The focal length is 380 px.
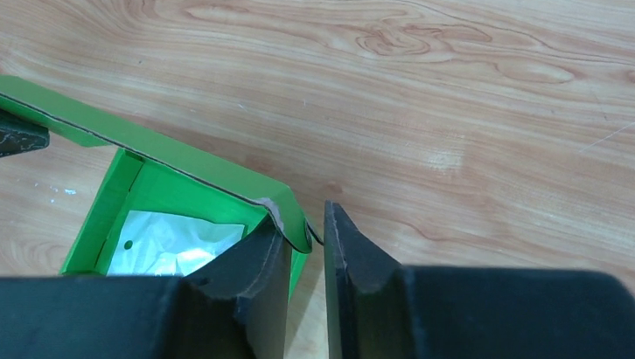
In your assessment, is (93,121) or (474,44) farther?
(474,44)

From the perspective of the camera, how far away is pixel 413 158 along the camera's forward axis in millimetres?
223

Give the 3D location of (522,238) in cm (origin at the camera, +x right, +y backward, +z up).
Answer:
(11.2, -20.8, -3.2)

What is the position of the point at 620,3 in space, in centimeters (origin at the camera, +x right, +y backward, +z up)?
(18.3, -22.7, 10.7)

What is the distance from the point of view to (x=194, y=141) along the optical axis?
24.1 cm

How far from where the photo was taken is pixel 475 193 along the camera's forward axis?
215mm

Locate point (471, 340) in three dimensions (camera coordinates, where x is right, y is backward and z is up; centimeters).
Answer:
(1.3, -3.1, -1.3)

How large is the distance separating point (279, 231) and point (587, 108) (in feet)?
0.676

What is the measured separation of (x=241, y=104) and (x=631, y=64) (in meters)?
0.234

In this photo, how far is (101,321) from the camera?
0.031m

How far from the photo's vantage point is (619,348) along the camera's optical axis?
31 millimetres

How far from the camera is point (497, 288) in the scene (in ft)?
0.111

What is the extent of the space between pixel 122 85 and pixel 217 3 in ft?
0.287

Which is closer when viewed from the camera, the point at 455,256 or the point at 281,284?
the point at 281,284

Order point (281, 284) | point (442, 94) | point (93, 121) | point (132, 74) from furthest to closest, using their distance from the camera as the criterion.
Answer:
1. point (132, 74)
2. point (442, 94)
3. point (93, 121)
4. point (281, 284)

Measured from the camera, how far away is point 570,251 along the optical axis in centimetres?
20.4

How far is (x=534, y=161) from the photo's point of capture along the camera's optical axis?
21.5 cm

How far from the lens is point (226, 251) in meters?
0.095

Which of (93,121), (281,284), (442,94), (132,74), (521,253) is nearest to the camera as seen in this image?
(281,284)

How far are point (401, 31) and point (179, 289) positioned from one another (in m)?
0.239

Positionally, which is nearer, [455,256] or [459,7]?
[455,256]

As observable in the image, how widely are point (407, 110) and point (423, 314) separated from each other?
208 millimetres
